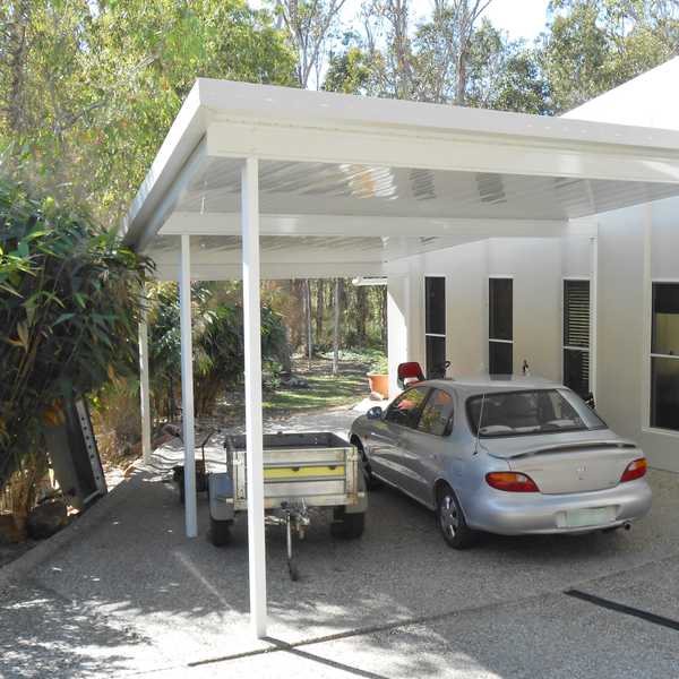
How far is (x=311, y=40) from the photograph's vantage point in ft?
91.1

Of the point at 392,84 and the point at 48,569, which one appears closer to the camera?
the point at 48,569

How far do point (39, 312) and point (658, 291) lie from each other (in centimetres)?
711

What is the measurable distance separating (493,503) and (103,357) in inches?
147

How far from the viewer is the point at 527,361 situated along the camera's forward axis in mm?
11914

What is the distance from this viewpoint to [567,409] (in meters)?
7.08

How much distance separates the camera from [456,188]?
271 inches

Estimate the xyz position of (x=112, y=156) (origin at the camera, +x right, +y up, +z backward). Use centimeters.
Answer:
(-425, 343, -1473)

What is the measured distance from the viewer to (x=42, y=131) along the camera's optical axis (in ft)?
44.5

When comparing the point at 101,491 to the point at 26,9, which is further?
the point at 26,9

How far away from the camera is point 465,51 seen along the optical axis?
95.3ft

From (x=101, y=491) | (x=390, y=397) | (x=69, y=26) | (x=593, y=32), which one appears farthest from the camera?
(x=593, y=32)

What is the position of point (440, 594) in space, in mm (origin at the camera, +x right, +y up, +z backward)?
(737, -1856, -5715)

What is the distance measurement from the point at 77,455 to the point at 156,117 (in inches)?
341

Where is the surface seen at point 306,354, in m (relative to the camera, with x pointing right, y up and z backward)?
(-1.38, -0.63, -32.59)

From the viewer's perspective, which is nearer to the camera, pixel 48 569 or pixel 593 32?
pixel 48 569

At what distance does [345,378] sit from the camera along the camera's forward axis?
26.1 meters

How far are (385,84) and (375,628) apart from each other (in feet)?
88.1

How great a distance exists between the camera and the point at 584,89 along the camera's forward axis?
30078 mm

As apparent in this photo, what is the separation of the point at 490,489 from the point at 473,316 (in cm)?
740

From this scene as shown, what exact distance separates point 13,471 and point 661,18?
1079 inches

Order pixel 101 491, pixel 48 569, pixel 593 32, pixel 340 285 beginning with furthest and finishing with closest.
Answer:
pixel 340 285 > pixel 593 32 > pixel 101 491 > pixel 48 569

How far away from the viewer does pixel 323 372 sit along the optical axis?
27.9 m
